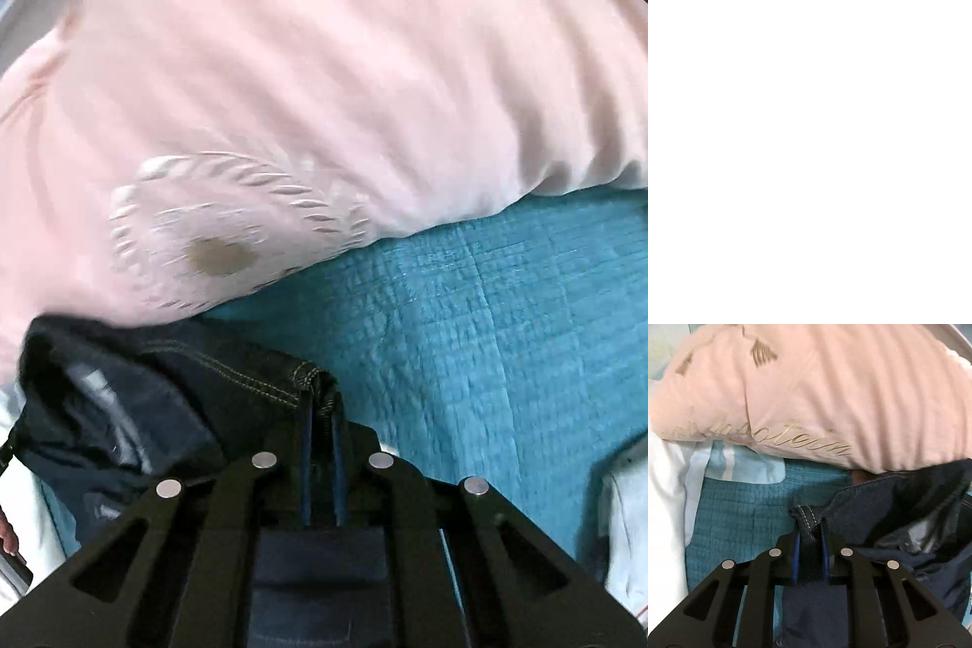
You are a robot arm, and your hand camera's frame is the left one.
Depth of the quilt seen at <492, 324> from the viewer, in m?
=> 0.198
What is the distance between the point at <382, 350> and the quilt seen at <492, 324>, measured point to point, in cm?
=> 8.3
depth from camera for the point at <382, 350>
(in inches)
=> 8.5
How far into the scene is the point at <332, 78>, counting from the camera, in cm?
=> 8.4
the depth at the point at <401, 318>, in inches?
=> 8.5
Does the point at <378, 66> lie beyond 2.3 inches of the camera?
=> Yes.
